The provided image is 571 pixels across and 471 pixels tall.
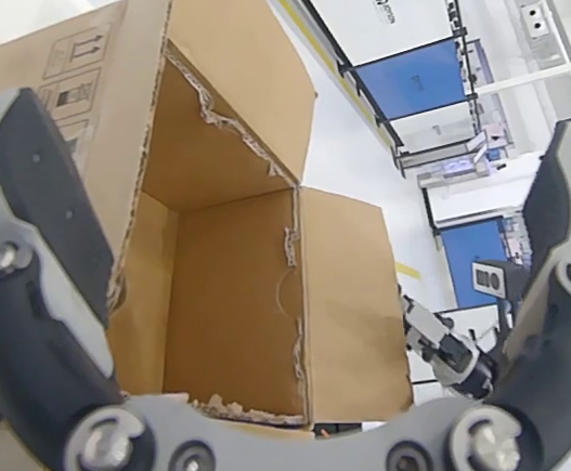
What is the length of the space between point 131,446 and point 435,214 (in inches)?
269.86

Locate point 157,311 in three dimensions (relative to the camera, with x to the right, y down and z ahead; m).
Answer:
(-0.129, 0.075, 0.563)

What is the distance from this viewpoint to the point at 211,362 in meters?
0.544

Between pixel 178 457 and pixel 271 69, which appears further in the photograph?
pixel 271 69

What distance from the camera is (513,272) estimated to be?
567 mm

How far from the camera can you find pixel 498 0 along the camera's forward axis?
6102mm

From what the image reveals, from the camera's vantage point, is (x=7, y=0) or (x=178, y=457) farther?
(x=7, y=0)

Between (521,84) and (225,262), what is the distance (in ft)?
22.031

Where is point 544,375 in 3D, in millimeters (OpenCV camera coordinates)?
(35, 19, 75)

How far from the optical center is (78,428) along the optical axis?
70 mm

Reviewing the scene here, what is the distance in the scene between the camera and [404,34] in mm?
3874

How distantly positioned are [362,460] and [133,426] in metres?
0.028

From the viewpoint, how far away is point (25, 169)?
0.096 metres

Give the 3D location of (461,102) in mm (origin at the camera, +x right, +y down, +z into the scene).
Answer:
(1778, -1312, 5040)

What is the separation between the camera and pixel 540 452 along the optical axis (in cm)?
6.9

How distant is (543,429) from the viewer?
7.0 cm

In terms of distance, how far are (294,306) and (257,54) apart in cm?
24.0

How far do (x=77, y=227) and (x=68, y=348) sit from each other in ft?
0.106

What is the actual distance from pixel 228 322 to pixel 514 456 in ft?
1.613

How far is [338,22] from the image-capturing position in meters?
3.662
